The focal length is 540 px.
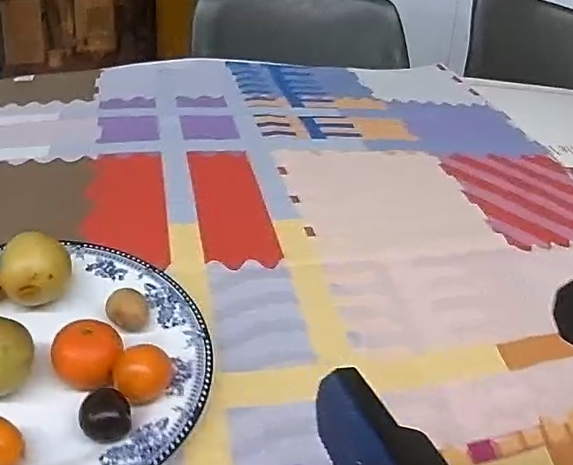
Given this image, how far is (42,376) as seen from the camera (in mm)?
284

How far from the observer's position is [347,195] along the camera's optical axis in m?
0.502

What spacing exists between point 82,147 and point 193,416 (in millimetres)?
345

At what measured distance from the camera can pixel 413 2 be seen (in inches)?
50.45

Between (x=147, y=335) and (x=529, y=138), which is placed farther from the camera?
(x=529, y=138)

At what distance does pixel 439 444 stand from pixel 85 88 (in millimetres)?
579

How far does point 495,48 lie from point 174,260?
2.982ft

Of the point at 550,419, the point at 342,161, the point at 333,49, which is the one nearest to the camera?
the point at 550,419

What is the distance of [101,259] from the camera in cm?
36.3

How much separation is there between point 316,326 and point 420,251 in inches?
5.32

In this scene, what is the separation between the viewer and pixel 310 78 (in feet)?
2.462

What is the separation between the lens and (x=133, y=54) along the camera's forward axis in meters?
1.373

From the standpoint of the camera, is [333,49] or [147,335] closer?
[147,335]

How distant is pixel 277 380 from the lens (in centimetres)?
31.8

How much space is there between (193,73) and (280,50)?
0.515ft

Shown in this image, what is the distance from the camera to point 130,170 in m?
0.490

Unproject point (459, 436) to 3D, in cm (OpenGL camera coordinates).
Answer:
(11.1, -11.8, -30.2)

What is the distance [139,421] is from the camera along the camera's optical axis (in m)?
0.267

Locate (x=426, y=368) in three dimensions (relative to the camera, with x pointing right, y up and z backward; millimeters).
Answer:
(96, -86, -342)

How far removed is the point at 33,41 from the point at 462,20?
1152 mm

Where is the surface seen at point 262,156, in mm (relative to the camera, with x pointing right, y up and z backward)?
(-23, 75, -543)

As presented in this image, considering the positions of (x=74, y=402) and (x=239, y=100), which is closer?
(x=74, y=402)

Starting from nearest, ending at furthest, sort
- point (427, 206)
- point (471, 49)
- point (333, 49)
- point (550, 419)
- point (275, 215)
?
point (550, 419) < point (275, 215) < point (427, 206) < point (333, 49) < point (471, 49)
